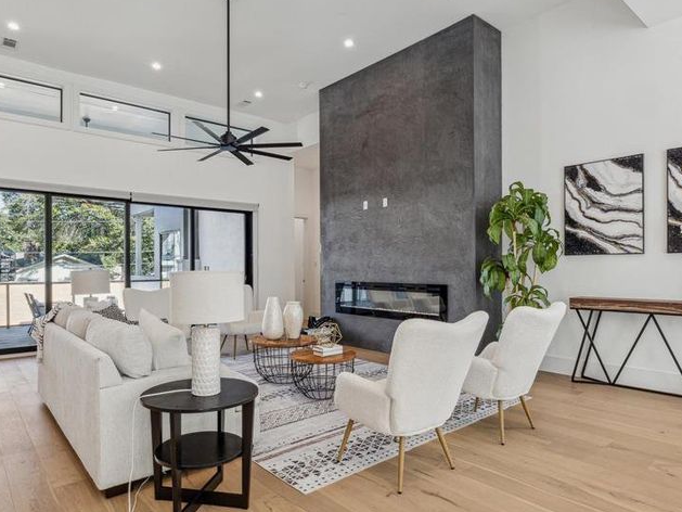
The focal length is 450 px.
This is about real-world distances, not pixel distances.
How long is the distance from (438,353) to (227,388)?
3.68 ft

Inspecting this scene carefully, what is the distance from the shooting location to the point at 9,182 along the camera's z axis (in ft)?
18.5

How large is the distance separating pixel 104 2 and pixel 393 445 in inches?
197

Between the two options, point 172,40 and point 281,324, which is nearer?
point 281,324

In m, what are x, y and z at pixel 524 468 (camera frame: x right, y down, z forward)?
(1.08, 1.26, 2.70)

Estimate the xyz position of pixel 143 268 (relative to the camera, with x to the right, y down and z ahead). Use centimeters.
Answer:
(-308, 20, 687)

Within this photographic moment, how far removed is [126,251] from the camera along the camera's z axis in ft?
21.8

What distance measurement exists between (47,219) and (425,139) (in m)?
5.14

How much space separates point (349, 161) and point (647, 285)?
3.94 meters

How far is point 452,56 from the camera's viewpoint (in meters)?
5.32

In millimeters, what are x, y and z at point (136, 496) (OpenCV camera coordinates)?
(-1065, 1248, 2264)

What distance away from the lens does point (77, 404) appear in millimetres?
2545

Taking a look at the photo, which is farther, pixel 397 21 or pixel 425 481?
pixel 397 21

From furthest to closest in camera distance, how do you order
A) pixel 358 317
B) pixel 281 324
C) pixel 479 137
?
pixel 358 317 → pixel 479 137 → pixel 281 324

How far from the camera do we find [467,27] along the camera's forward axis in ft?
17.0

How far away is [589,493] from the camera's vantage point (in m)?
2.41

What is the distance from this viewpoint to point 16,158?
5.68 meters

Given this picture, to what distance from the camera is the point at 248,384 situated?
2380 mm

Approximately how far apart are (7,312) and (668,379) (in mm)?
7546

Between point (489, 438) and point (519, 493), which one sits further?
point (489, 438)

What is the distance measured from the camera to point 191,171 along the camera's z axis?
7.22 m

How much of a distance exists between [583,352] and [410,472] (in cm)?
313

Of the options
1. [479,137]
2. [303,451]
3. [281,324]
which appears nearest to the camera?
[303,451]
